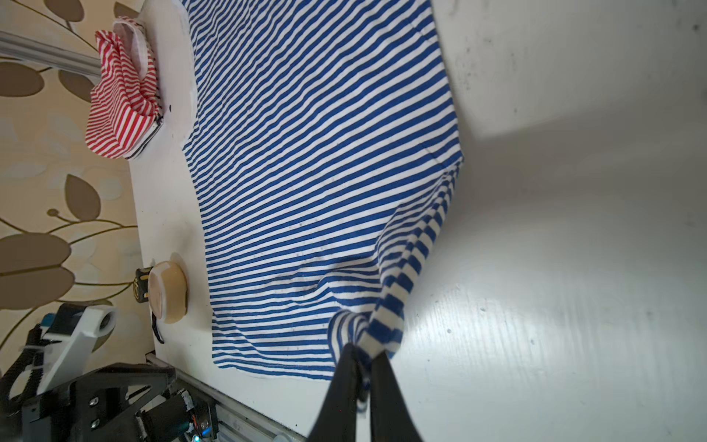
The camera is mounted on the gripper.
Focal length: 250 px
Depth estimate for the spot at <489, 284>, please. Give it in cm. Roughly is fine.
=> ~16 cm
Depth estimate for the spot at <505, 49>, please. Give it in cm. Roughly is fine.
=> ~14 cm
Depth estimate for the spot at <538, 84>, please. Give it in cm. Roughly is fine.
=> ~14 cm
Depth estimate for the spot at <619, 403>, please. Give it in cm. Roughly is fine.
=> ~13 cm
